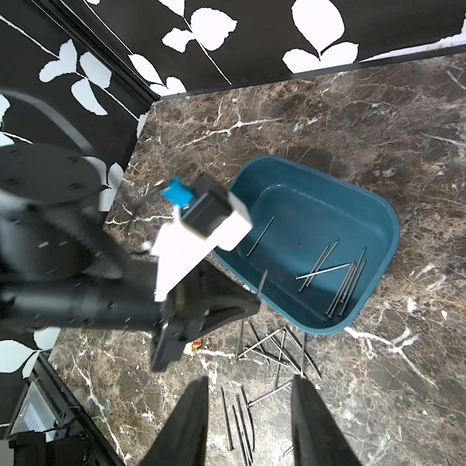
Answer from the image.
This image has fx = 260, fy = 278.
What's the along-axis gap between the gripper tips and the loose nails near (275, 339) (millimetres)?
210

Please say whether the loose nails near (275, 339) lies to the right of the robot's hand. Yes or no?
Yes.

